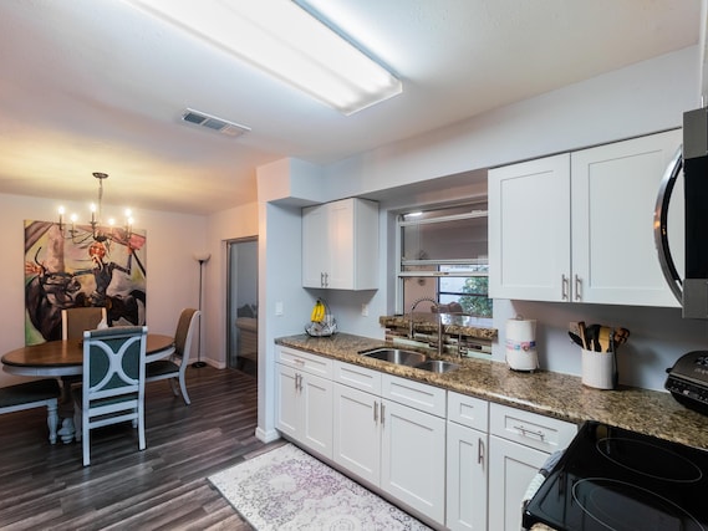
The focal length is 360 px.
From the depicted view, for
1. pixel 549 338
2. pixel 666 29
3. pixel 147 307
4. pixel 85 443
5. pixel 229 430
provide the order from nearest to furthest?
pixel 666 29
pixel 549 338
pixel 85 443
pixel 229 430
pixel 147 307

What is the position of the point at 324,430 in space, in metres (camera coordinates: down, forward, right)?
(1.23, 2.71, -0.22)

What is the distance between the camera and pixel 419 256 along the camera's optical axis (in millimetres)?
3107

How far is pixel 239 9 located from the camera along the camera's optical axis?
49.9 inches

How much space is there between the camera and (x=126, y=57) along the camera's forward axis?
5.15 ft

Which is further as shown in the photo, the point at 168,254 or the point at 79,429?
the point at 168,254

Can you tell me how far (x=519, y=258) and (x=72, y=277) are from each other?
5070 mm

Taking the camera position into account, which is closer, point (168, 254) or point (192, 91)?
point (192, 91)

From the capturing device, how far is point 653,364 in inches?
73.4

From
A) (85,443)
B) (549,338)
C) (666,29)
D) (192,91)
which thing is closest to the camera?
(666,29)

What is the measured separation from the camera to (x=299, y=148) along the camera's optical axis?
2.76 m

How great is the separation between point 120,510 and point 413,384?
6.45 ft

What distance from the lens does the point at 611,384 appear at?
184 centimetres

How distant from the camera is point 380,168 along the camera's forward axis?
2.76 m

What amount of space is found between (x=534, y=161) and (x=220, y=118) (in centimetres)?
184

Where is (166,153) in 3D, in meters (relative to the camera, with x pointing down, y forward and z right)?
(-0.88, 2.83, -1.47)

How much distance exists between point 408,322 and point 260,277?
136cm

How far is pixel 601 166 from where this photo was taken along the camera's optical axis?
1.76 metres

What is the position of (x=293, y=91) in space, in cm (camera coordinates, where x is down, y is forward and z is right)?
(-91, 189, -32)

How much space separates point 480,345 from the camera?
255cm

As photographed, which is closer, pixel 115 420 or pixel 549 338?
pixel 549 338

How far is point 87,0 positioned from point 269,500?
2.67 metres

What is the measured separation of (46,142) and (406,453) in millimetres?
3206
